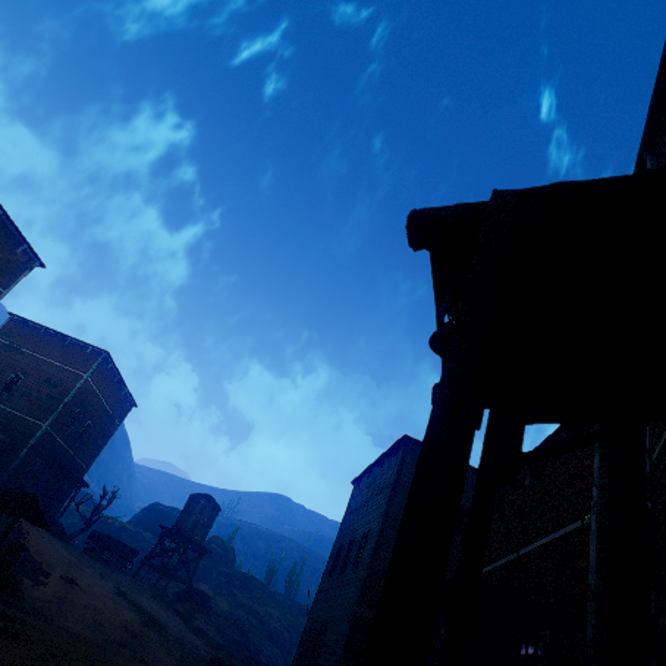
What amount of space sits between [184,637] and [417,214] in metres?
26.6

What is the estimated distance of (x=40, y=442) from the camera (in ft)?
95.9

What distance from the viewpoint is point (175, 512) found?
216ft

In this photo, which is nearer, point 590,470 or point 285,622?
point 590,470

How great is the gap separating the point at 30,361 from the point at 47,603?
20902mm

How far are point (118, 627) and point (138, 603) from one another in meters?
7.26

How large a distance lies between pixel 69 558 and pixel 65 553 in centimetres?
38

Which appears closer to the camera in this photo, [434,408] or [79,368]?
[434,408]

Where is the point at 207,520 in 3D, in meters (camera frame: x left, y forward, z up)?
(8.87, 33.02, -13.21)

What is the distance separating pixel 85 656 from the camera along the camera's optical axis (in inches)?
353

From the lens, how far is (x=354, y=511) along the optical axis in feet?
81.0

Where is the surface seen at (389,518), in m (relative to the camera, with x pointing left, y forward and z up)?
(-2.29, 19.12, -7.51)

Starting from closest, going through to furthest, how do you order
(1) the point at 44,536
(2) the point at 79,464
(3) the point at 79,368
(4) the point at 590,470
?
(4) the point at 590,470
(1) the point at 44,536
(3) the point at 79,368
(2) the point at 79,464

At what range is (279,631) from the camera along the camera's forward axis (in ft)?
130

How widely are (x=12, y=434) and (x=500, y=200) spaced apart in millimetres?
34134

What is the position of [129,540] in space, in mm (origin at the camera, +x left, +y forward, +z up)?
(21325, 48781, -21750)

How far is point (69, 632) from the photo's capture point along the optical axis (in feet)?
38.4

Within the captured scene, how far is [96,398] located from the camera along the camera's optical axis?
110 feet

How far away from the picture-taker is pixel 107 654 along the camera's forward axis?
10746mm

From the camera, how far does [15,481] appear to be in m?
28.3

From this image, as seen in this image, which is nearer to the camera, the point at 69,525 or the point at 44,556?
the point at 44,556

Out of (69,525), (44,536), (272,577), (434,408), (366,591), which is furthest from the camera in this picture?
(272,577)

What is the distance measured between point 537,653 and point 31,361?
3394 centimetres
